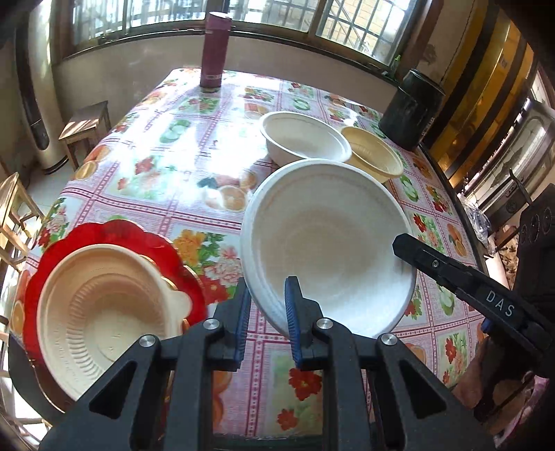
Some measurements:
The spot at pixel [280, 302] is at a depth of 4.4 inches.
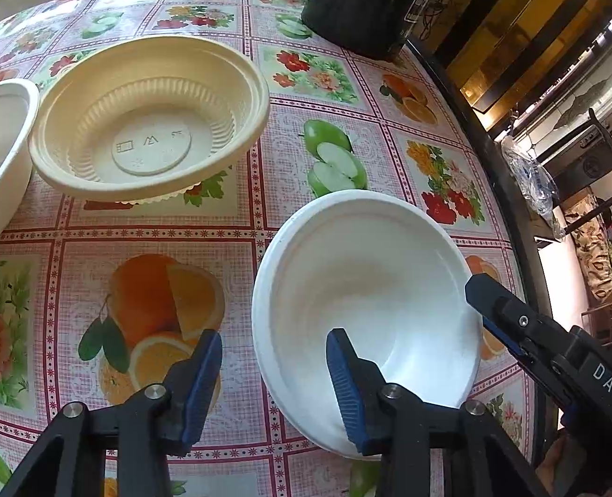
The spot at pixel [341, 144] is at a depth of 8.9 inches.
